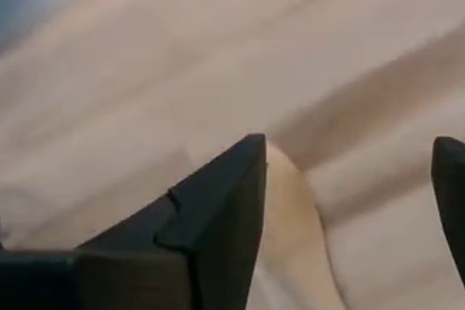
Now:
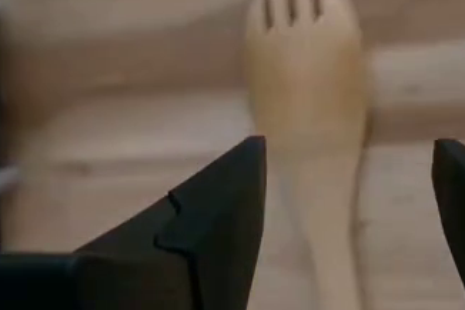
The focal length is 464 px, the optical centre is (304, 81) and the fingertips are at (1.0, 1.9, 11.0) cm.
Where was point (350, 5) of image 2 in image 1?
[280, 151]
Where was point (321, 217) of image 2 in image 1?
[316, 292]
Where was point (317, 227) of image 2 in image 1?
[316, 300]
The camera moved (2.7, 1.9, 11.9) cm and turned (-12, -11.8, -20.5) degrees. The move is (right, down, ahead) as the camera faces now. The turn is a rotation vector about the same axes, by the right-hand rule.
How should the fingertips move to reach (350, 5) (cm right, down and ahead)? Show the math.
Same point in image 1: (280, 151)
Lens distortion: small
Corrected for the turn = (280, 151) rotated by (12, 11.8, 20.5) degrees = (368, 59)
Disparity in y = 59 − 5 = 54 px
Pixels from centre = 59 − 81 = -22 px
Depth = (focal length × move down − pixels from centre × move ahead) / disparity = (464 × 1.9 − (-22) × 11.9) / 54 = (881.6 − (-261.8)) / 54 = 1143.4 / 54 = 21.2 cm
Right of the camera = (x − centre x) × depth / focal length = (350 − 304) × 21.2 / 464 = 2.1 cm
Down from the camera = (y − centre y) × depth / focal length = (5 − 81) × 21.2 / 464 = -3.5 cm
Offset = (right, down, depth) − fingertips = (2.1, -3.5, 21.2) − (1.0, 1.9, 11.0) = (1.1, -5.4, 10.2) cm
Between the fingers? no
